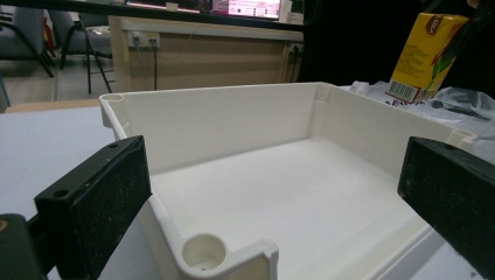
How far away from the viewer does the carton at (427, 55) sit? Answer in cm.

32.8

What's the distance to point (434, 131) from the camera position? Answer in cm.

26.4

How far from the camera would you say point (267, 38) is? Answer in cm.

162.4

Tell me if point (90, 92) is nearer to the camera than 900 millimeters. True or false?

False.

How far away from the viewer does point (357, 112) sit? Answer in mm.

329

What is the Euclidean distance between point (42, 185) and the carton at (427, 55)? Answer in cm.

46.4

